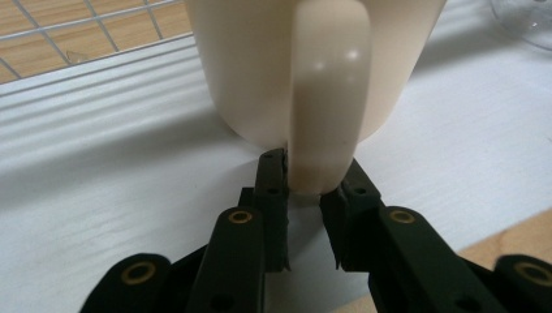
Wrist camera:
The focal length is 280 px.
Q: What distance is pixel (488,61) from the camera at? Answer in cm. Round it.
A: Pixel (488,61) sits about 15 centimeters away.
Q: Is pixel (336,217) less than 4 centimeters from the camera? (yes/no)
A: no
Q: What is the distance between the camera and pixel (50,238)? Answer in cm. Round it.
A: 11 centimeters from the camera.
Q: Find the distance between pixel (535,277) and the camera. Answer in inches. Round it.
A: Estimated at 2 inches.
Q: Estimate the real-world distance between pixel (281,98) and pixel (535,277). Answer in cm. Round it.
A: Straight line: 7 centimeters.
